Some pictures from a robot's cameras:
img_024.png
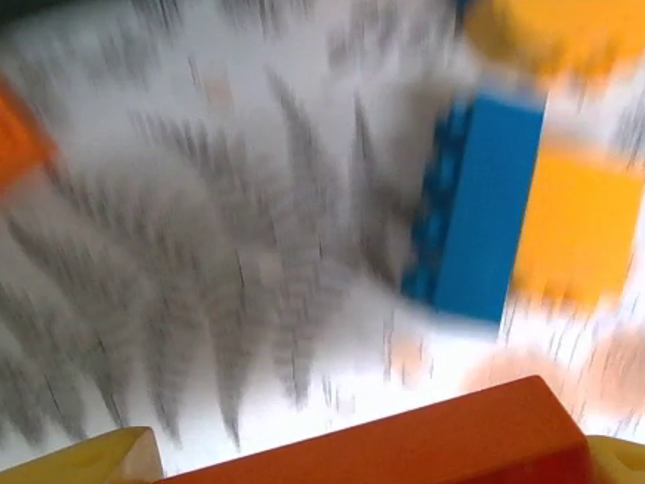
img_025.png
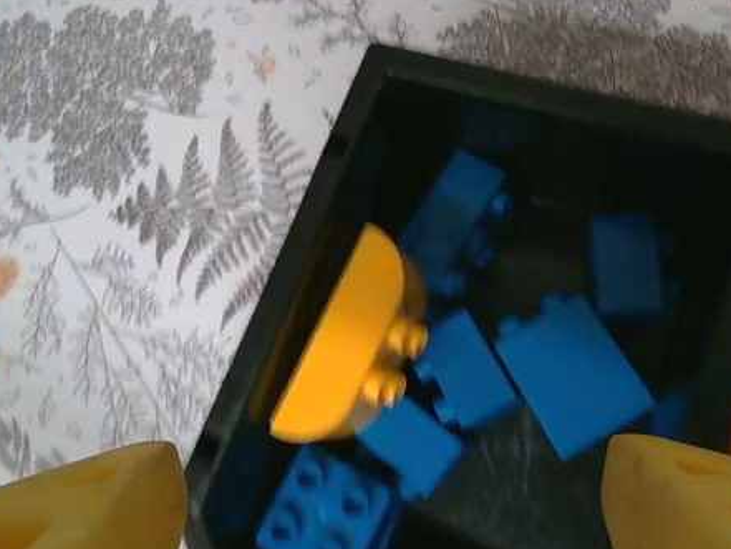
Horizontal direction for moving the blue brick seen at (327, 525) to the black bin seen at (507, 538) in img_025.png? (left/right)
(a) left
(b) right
b
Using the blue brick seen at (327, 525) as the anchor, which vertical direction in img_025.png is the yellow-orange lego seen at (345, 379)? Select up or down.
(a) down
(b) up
b
